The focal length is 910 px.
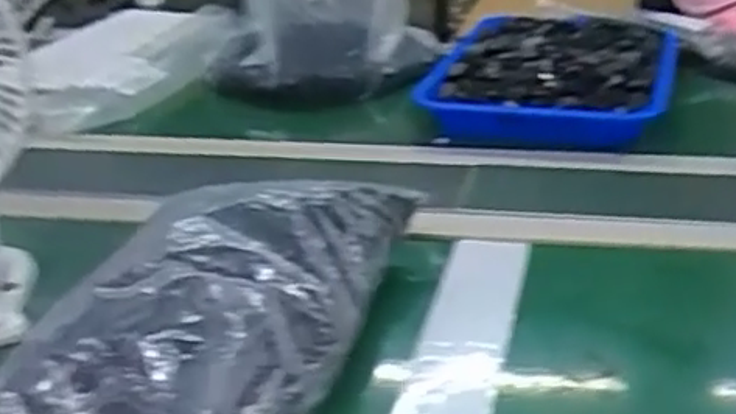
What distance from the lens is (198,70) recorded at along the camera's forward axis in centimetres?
115.7

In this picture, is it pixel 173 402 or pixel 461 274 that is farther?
pixel 461 274

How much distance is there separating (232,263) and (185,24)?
31.35 inches

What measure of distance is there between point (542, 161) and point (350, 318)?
0.33 metres

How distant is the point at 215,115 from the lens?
110.5cm

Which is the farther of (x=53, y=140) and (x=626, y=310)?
(x=53, y=140)

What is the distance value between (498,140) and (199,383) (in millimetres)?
482

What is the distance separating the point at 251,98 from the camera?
3.538 feet

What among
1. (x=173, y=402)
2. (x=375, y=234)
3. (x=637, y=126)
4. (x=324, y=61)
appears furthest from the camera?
(x=324, y=61)

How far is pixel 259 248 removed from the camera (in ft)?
2.06

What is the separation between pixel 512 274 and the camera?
72.2 cm

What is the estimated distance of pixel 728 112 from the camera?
104.9 centimetres

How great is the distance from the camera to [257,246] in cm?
62.9

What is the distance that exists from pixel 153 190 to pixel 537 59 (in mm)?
409

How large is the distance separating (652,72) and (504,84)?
162mm

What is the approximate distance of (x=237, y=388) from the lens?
0.55m

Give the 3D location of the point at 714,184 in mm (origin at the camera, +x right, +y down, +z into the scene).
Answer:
(317, -21, 799)

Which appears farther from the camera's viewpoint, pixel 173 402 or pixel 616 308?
pixel 616 308

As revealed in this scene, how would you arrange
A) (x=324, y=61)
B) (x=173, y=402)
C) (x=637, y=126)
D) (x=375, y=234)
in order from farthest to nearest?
(x=324, y=61), (x=637, y=126), (x=375, y=234), (x=173, y=402)

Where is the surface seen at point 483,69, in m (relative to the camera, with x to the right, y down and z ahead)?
(0.127, -0.151, 1.001)

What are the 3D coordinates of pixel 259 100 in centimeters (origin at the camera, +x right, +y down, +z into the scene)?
(-11.6, -12.0, 107.6)

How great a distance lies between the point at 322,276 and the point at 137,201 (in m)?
0.30

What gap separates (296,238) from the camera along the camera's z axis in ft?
2.12
